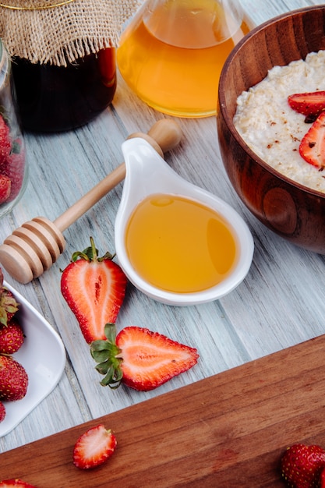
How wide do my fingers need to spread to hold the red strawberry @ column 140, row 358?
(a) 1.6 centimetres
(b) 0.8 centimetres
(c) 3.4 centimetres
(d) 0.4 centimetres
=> (c) 3.4 centimetres
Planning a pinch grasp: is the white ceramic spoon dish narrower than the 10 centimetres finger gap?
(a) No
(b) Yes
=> (b) Yes
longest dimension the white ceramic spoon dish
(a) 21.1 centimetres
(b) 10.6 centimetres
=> (b) 10.6 centimetres
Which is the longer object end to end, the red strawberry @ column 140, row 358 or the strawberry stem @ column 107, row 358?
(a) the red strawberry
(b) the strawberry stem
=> (a) the red strawberry
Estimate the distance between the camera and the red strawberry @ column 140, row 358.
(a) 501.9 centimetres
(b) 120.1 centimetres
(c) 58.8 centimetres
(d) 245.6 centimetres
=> (c) 58.8 centimetres
